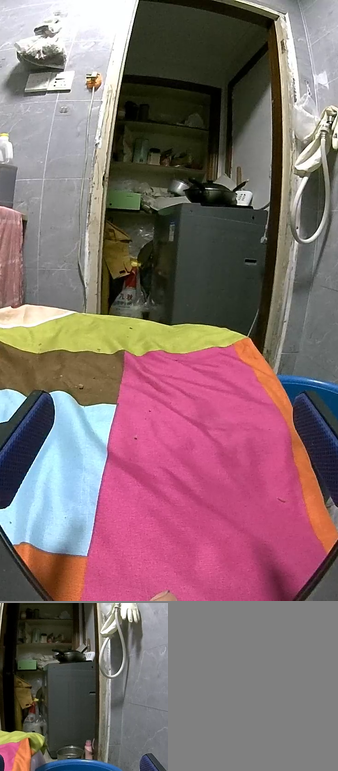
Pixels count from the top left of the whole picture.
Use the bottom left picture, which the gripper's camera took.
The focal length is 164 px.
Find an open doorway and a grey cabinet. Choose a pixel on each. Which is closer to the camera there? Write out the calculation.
Open doorway: pixel (50, 636), depth ≈ 214.1 cm
Grey cabinet: pixel (72, 702), depth ≈ 137.4 cm
Depths: 137.4 < 214.1
Closer: grey cabinet
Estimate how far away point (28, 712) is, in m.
1.91
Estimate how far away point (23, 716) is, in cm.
191.9
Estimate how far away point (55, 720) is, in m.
1.36
